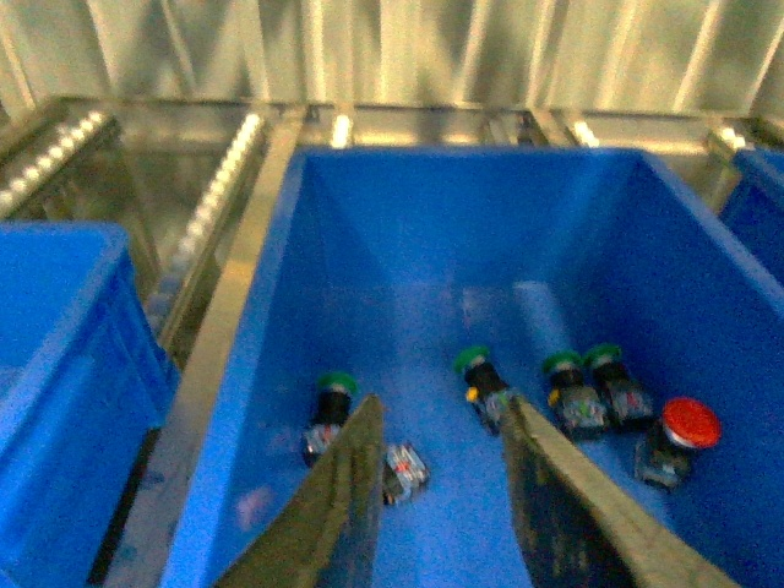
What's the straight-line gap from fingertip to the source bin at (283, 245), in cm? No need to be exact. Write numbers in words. Twenty-nine centimetres
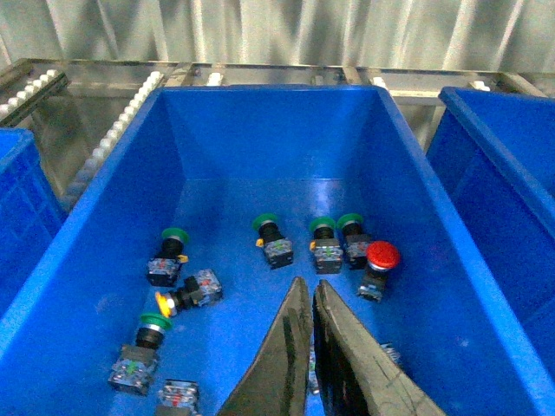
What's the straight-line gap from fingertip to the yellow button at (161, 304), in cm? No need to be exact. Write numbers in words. Thirty-five centimetres
